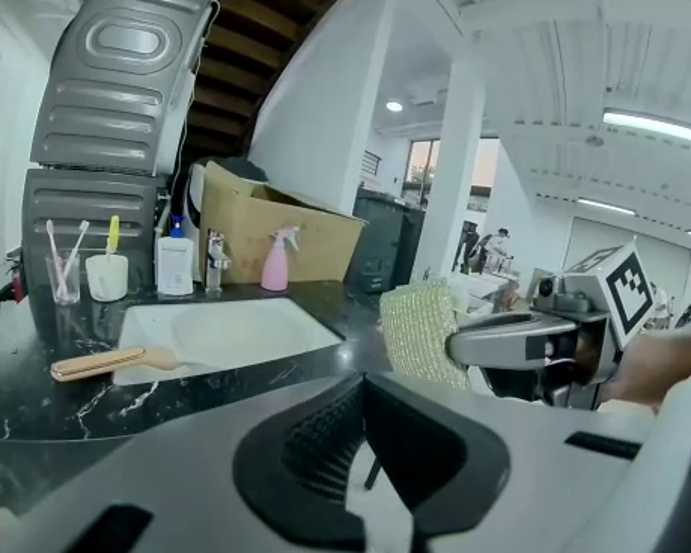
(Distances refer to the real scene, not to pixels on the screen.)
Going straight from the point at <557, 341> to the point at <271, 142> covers 88.7 inches.
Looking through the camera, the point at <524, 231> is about 185.2 inches away.
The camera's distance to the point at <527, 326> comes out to 6.0 inches.
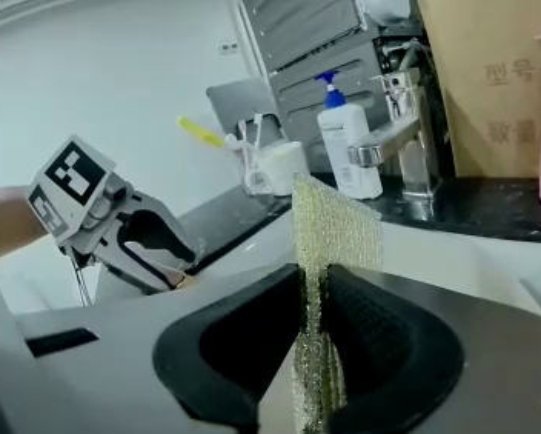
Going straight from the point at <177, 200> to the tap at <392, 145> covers 87.0 inches.
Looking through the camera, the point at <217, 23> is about 74.7 inches away.
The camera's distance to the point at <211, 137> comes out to 13.7 inches.
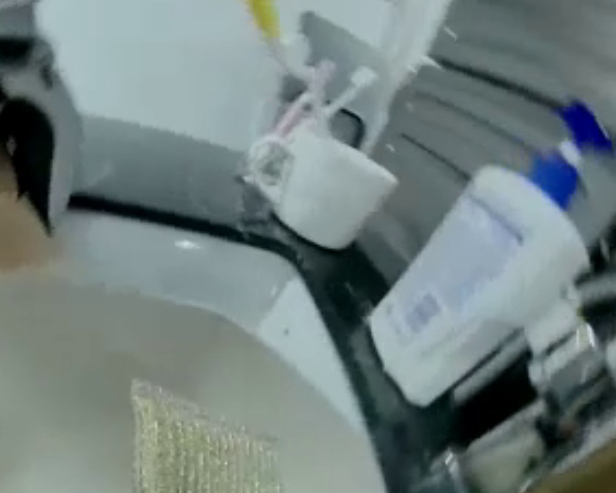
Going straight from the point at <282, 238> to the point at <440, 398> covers 7.5 inches.
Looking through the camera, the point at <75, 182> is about 9.2 inches away.
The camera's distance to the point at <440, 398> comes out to 9.9 inches.
